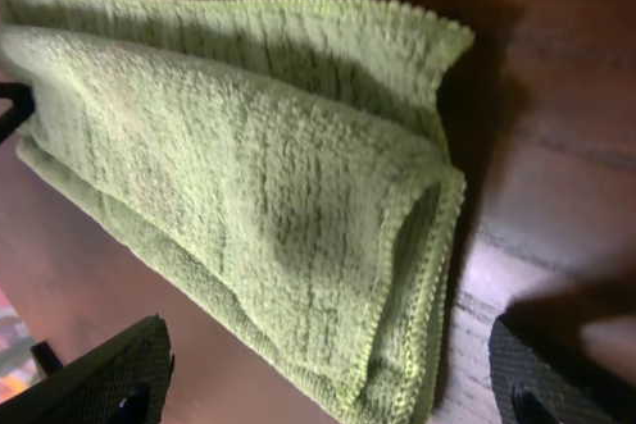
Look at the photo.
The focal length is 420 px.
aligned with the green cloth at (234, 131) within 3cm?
no
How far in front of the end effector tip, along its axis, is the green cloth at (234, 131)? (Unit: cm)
about 3cm
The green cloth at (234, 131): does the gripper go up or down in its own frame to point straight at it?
up
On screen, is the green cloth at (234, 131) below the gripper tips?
no
